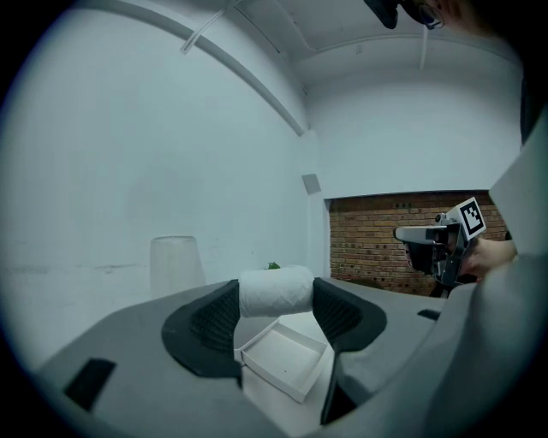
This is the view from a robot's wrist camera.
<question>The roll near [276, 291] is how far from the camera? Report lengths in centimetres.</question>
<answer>8.3 centimetres</answer>
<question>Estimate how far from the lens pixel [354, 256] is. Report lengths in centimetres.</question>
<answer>126.2 centimetres</answer>
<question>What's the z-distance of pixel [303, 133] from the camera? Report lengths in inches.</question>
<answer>49.5 inches</answer>
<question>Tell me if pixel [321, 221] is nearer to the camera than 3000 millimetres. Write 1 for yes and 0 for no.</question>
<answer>1</answer>
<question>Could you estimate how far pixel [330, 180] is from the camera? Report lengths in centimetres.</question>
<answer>128.3 centimetres</answer>
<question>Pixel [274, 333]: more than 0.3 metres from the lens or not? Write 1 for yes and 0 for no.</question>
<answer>1</answer>
